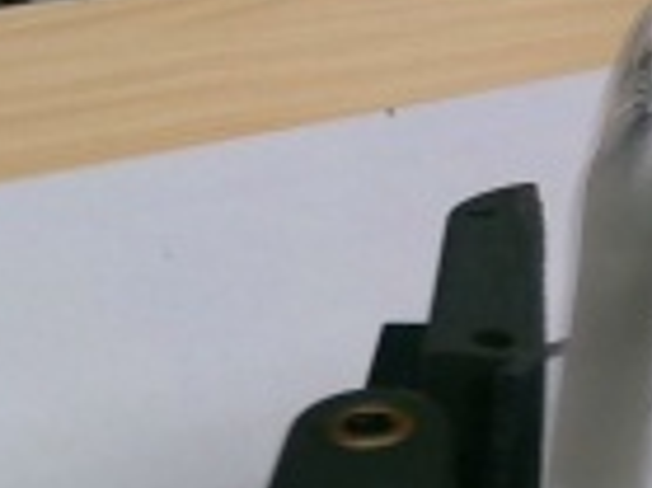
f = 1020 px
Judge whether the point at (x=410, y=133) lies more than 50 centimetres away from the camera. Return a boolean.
false
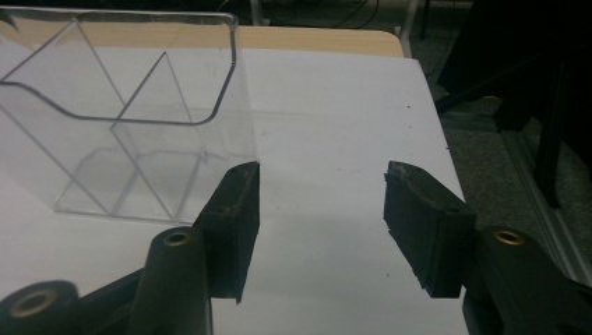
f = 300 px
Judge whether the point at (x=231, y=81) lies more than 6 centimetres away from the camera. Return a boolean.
true
